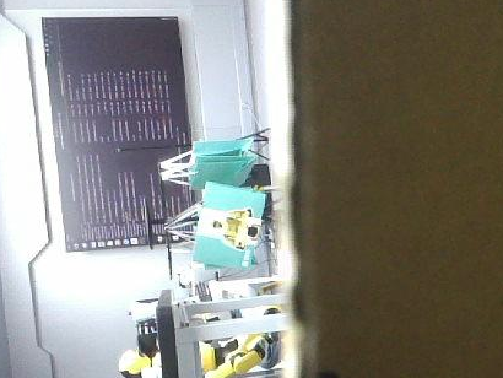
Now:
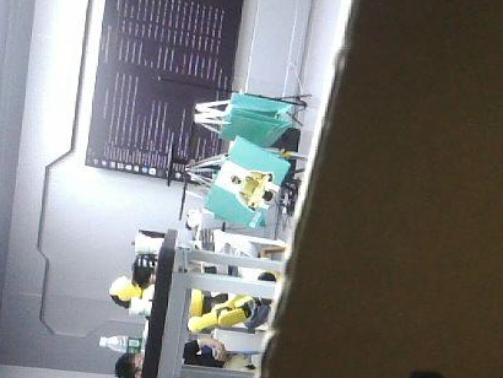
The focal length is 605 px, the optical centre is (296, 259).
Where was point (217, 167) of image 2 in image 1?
[196, 218]
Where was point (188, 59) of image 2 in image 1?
[142, 125]
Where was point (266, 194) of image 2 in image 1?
[250, 230]
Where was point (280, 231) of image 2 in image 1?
[273, 266]
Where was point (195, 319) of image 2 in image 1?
[211, 374]
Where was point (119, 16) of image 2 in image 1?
[66, 101]
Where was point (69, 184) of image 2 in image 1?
[55, 275]
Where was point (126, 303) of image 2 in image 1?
[138, 376]
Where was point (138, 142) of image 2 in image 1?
[113, 217]
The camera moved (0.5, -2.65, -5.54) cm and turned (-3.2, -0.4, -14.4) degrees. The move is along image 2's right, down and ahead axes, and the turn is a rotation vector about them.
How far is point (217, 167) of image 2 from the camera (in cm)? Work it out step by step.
Same point in image 1: (196, 218)
Lens distortion: small
Without the rotation = (196, 218) rotated by (3.2, 0.4, 14.4) degrees = (217, 161)
Disparity in y = 161 - 167 = -6 px, too small to triangulate
Depth by eye ≈ 343.7 cm
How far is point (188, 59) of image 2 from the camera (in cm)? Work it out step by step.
Same point in image 1: (142, 125)
Lens distortion: small
Without the rotation = (142, 125) rotated by (3.2, 0.4, 14.4) degrees = (187, 55)
Disparity in y = 55 - 59 = -4 px, too small to triangulate
Depth by eye ≈ 558.0 cm
